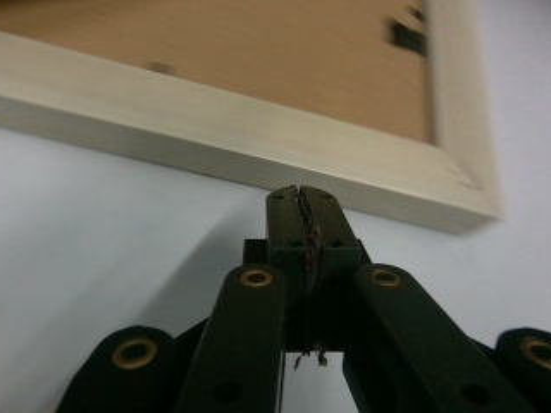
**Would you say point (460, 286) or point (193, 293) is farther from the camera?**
Point (460, 286).

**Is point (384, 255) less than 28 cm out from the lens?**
Yes.

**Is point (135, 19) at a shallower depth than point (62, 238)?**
No.

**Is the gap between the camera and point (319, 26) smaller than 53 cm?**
Yes.

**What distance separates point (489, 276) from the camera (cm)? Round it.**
18 cm.

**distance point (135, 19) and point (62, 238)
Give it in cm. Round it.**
12 cm.

